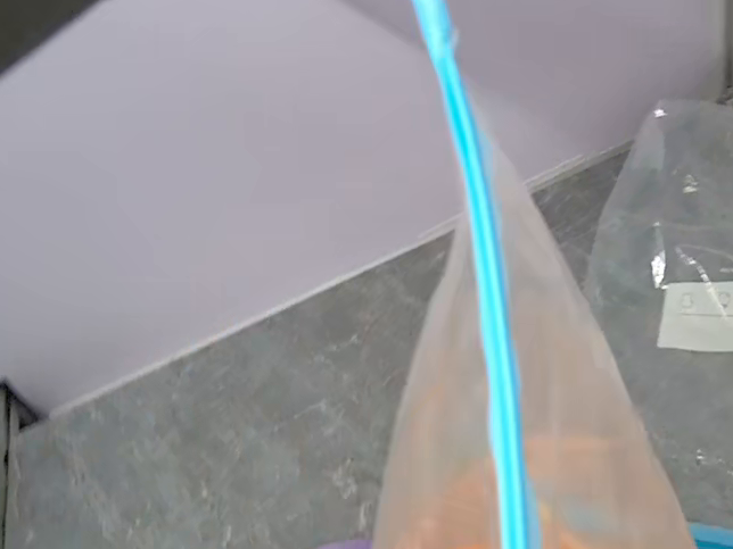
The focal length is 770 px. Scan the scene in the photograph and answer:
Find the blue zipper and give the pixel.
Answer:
(496,355)

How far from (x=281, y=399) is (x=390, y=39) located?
0.276m

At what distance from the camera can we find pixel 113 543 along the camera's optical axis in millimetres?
554

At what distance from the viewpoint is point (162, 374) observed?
0.668 meters

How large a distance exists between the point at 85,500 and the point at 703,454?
43.9cm

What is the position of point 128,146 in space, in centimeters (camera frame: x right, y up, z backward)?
(-16.6, 8.4, -62.3)

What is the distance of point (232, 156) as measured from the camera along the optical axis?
0.645 metres

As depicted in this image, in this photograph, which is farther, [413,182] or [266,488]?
[413,182]

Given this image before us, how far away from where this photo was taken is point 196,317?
2.312 feet

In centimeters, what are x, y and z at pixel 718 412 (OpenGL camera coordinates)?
(22.6, -8.1, -45.1)

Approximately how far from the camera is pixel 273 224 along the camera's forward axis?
68.0cm

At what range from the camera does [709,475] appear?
16.66 inches

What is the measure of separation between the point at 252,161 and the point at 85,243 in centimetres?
14.0

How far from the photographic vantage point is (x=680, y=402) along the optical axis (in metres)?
0.467

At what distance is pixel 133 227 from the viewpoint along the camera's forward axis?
0.655 metres

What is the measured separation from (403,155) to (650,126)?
0.226 metres
